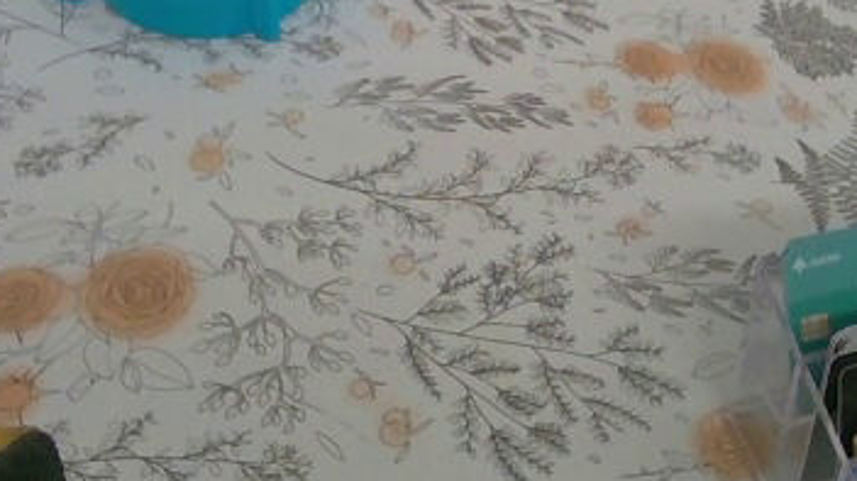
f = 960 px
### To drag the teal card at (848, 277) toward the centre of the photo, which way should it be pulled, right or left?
left

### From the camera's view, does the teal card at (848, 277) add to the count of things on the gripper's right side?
yes

